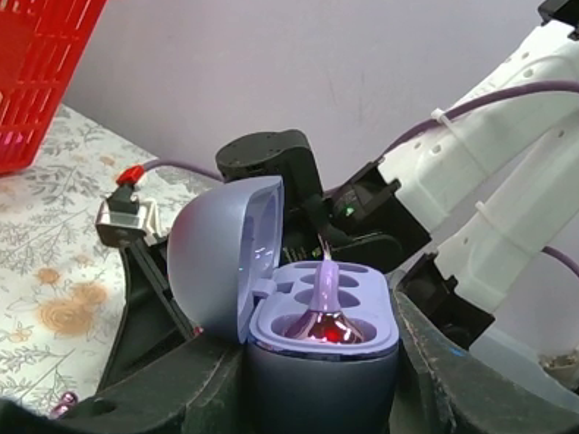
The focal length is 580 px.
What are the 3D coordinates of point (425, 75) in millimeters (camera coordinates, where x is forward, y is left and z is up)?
(744, -179, 184)

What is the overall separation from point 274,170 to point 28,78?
306mm

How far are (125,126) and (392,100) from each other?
1.334 ft

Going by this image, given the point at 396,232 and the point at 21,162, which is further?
the point at 21,162

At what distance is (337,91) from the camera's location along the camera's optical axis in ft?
2.573

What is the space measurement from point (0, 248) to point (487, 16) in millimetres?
599

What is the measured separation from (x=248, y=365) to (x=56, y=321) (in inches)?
16.54

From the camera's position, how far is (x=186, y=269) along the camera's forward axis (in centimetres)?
9.7

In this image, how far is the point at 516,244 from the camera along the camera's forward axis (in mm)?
472

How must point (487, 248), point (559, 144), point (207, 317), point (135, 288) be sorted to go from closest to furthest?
point (207, 317)
point (135, 288)
point (559, 144)
point (487, 248)

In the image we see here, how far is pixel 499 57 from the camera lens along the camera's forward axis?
71.1 centimetres

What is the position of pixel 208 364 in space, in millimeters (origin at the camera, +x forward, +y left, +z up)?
(95, 13, -24)

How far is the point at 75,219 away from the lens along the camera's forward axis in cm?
61.9

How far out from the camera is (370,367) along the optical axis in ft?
0.298

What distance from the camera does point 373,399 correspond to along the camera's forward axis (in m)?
0.093

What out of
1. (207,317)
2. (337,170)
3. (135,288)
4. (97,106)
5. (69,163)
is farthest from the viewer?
(97,106)

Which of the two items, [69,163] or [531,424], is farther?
[69,163]

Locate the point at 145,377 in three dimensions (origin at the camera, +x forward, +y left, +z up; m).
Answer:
(0.089, 0.022, -0.025)

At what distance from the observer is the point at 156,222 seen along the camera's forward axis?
1.584 ft

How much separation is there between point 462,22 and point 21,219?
554mm

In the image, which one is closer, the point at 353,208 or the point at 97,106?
the point at 353,208

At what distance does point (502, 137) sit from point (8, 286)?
418mm

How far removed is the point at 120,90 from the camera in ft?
2.883
